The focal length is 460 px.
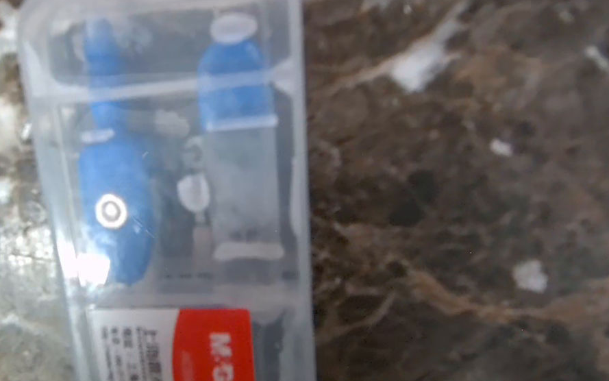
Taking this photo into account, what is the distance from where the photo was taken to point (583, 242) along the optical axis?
0.09m

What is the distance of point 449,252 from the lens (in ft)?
0.29

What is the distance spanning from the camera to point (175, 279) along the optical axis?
0.08m

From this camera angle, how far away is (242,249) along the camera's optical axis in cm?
8.0

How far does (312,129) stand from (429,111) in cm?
1.9

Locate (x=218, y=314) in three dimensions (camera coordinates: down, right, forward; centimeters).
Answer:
(2.1, -1.6, 8.0)

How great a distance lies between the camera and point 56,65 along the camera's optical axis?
7.1 cm

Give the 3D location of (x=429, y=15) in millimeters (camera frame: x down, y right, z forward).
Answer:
(-25, 18, 79)

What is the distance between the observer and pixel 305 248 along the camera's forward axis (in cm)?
8.4

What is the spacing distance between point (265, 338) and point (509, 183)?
0.05 meters

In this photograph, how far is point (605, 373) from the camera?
96mm

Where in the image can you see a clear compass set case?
(180, 204)

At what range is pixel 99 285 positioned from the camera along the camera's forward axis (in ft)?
0.25

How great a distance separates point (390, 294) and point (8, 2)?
85mm
